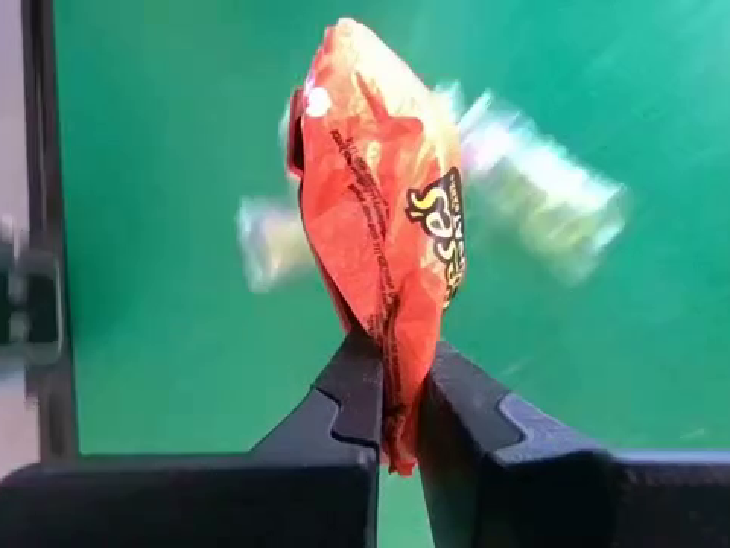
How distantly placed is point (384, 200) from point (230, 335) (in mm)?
157

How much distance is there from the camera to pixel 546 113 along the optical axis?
21.1cm

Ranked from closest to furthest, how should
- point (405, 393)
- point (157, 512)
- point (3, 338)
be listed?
1. point (157, 512)
2. point (405, 393)
3. point (3, 338)

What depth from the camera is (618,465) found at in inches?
1.41

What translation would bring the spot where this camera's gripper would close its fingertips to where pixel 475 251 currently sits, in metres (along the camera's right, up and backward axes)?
(0.037, 0.027, -0.099)

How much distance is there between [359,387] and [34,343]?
192mm

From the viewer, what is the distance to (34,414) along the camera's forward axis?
0.226 m

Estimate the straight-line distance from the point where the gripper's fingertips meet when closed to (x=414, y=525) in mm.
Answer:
121

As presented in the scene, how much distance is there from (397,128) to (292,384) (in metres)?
0.154

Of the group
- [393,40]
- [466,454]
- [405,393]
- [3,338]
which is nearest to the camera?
[466,454]

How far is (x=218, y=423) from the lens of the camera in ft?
0.701

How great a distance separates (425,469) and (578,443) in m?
0.033

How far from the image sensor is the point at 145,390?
0.722 ft

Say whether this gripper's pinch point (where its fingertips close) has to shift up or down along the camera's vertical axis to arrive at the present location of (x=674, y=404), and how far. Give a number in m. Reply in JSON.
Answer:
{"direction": "down", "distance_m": 0.032}

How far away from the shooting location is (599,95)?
0.686 feet

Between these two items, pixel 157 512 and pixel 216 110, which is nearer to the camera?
pixel 157 512

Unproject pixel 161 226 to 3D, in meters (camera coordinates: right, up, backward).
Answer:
(-0.095, 0.022, -0.229)

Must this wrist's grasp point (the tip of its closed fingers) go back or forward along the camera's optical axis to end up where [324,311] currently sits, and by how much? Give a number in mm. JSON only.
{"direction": "forward", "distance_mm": 104}

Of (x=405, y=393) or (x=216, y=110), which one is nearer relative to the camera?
(x=405, y=393)

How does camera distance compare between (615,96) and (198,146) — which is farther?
(198,146)

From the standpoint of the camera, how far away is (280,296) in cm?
21.6

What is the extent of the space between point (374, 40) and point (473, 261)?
13.6 cm

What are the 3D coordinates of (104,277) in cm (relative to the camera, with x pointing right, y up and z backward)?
(-12.2, -0.2, -22.9)

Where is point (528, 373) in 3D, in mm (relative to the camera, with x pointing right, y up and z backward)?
(66, -40, -199)

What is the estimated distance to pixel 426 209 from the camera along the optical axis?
8.0cm

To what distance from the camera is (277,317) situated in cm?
21.6

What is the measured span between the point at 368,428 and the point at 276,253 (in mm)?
159
